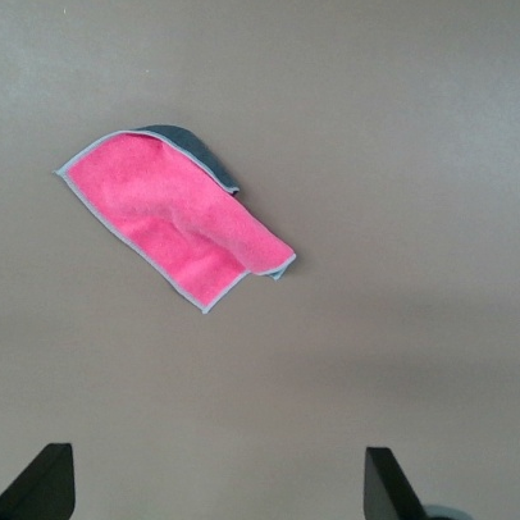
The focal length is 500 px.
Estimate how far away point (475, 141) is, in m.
0.566
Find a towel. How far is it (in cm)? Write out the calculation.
Position in the image: (153, 183)
Edge pixels: (109, 135), (239, 280)
Size in the image = √((239 - 109)² + (280 - 135)²) = 195 px
Actual size ≈ 22.0 cm
Depth = focal length · actual size / size in the image = 500 · 22.0 / 195 = 56.4 cm
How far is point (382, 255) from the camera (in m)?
0.593
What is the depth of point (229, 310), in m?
0.603
